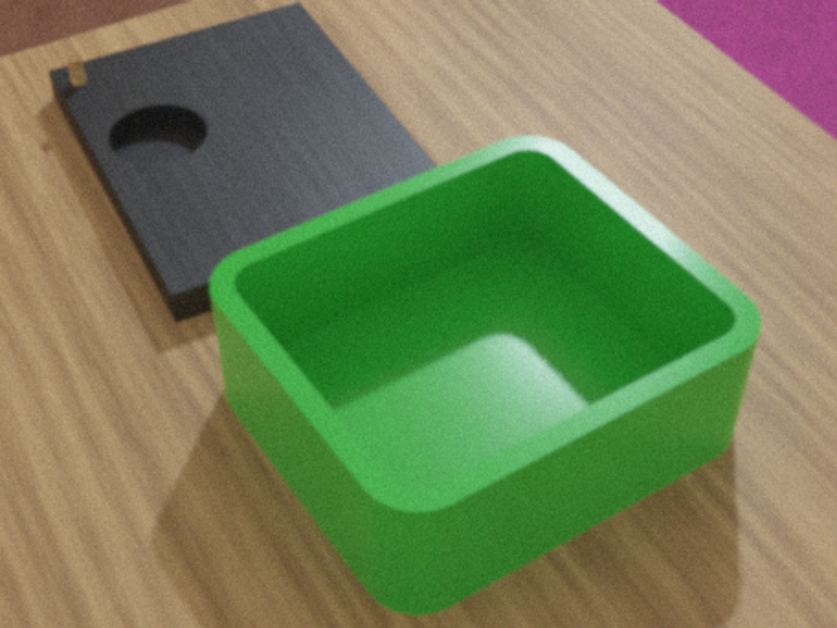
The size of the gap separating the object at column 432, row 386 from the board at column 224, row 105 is 0.5 inches.
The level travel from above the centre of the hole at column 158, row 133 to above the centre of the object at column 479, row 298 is 5.7 inches.
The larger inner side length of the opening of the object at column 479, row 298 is 3.9 inches.
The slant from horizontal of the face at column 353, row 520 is 90°.
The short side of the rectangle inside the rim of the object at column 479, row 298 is 3.3 inches.
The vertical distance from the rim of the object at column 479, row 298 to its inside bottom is 1.3 inches.
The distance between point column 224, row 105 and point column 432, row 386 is 5.4 inches.
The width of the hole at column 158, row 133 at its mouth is 1.2 inches.
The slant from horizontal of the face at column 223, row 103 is 0°.
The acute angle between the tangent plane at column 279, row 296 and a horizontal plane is 90°.
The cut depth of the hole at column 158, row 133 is 0.3 inches.
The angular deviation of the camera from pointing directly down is 45°.
